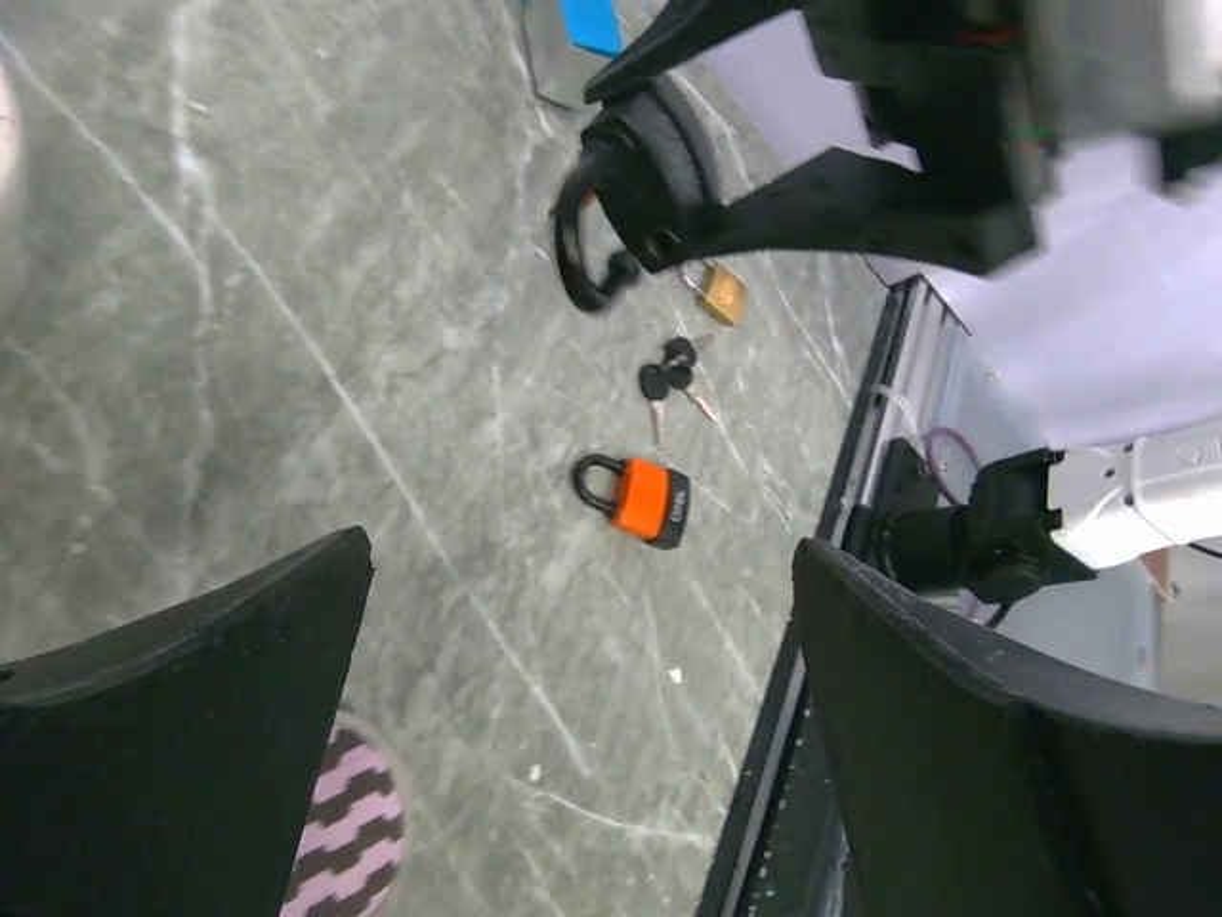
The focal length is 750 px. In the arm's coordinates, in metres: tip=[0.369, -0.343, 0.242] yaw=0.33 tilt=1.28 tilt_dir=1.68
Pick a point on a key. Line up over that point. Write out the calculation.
Key: at (655, 386)
Where the gripper would land: (297, 635)
Offset right in the image: about 0.195 m
Offset up in the image: about 0.168 m
Image right, in the arm's axes = (cos(yaw), sin(yaw)) = (cos(0.33), sin(0.33)) = (0.946, 0.324)
Image up, in the arm's axes = (-sin(yaw), cos(yaw)) = (-0.324, 0.946)
Move = offset right * image right + offset up * image up = 0.195 * (0.946, 0.324) + 0.168 * (-0.324, 0.946) = (0.130, 0.222) m
New position = tip + move = (0.369, -0.343) + (0.130, 0.222) = (0.499, -0.121) m
Length of the move = sqrt(0.130^2 + 0.222^2) = 0.257 m
Already lined up (within 0.02 m)? 0.257 >= 0.02, so no
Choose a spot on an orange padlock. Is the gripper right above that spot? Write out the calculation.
Orange padlock: at (652, 501)
Where the gripper would land: (297, 635)
Offset right in the image: about 0.180 m
Offset up in the image: about 0.086 m
Image right, in the arm's axes = (cos(yaw), sin(yaw)) = (cos(0.33), sin(0.33)) = (0.946, 0.324)
Image up, in the arm's axes = (-sin(yaw), cos(yaw)) = (-0.324, 0.946)
Move = offset right * image right + offset up * image up = 0.180 * (0.946, 0.324) + 0.086 * (-0.324, 0.946) = (0.142, 0.140) m
New position = tip + move = (0.369, -0.343) + (0.142, 0.140) = (0.511, -0.203) m
Length of the move = sqrt(0.142^2 + 0.140^2) = 0.199 m
Lined up (within 0.02 m)? 0.199 >= 0.02, so no
